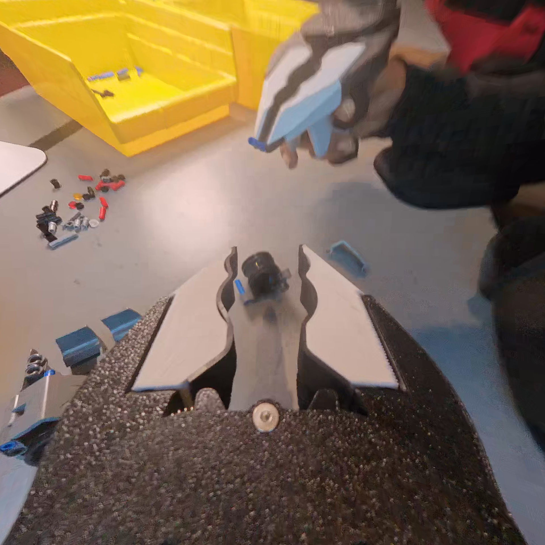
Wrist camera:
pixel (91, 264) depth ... 214 millimetres
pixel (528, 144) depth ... 249 millimetres
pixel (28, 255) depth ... 214 millimetres
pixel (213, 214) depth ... 260 millimetres
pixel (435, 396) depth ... 60 millimetres
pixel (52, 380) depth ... 122 millimetres
